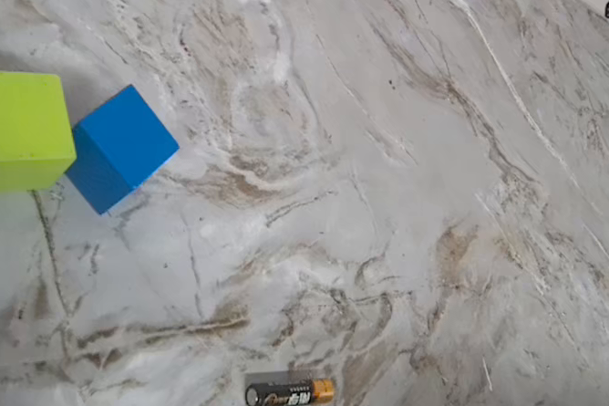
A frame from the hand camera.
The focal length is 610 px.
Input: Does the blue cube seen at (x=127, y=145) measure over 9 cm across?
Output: No
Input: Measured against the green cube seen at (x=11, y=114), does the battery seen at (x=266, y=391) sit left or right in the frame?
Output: Right
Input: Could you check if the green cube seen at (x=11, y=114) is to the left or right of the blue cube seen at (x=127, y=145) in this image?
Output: Left
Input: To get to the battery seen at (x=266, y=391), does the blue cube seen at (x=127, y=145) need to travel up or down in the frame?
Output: Down
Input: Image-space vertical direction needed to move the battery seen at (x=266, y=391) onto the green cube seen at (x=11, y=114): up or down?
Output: Up
